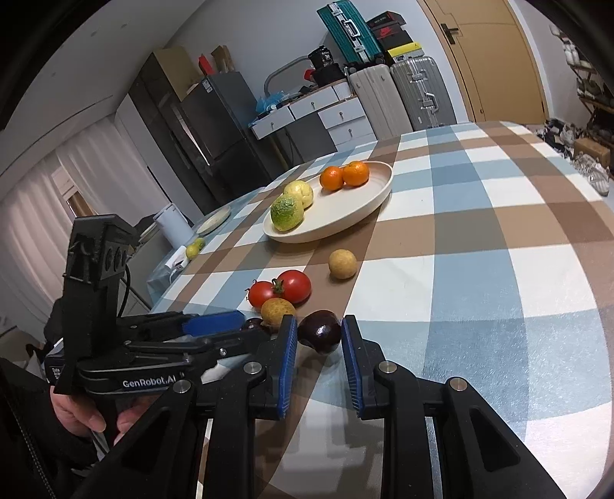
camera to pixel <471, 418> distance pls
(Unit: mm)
52 mm.

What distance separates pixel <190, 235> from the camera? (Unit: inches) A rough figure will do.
50 in.

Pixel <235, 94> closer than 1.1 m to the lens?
Nope.

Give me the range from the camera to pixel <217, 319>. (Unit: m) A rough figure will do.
0.20 m.

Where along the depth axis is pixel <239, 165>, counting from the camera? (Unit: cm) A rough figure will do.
261 cm.

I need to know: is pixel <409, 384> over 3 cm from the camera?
Yep.

